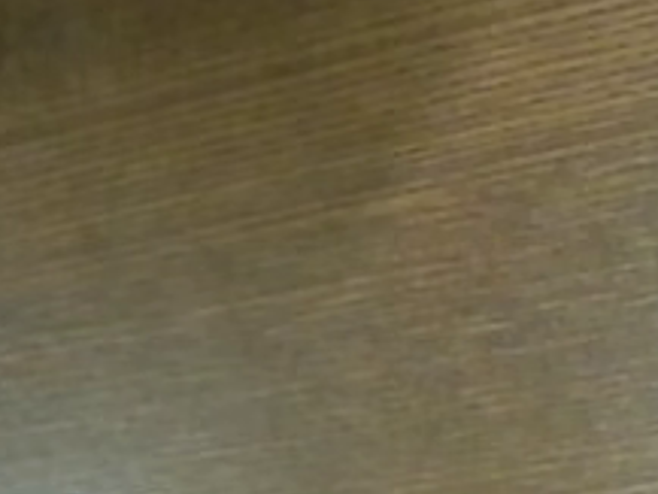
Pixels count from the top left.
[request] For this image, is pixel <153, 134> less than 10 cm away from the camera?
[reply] No.
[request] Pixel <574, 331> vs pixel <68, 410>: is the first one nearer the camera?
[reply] Yes.
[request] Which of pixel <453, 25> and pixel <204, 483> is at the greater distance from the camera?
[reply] Pixel <204, 483>.
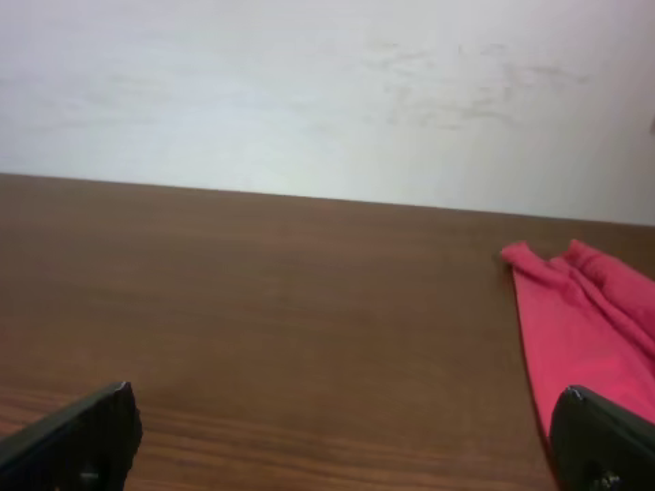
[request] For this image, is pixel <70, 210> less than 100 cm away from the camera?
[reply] Yes.
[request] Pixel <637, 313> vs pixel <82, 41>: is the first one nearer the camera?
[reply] Yes.
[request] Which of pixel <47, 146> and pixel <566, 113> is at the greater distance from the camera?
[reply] Pixel <47, 146>.
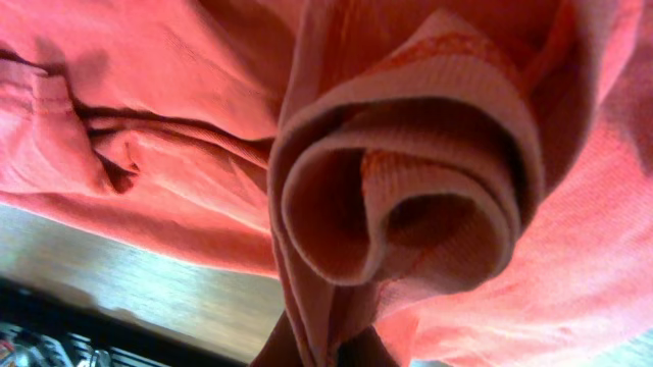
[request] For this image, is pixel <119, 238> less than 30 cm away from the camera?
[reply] Yes.
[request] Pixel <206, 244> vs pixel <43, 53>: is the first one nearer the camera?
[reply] No.
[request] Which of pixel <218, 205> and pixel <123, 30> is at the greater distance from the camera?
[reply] Pixel <218, 205>.
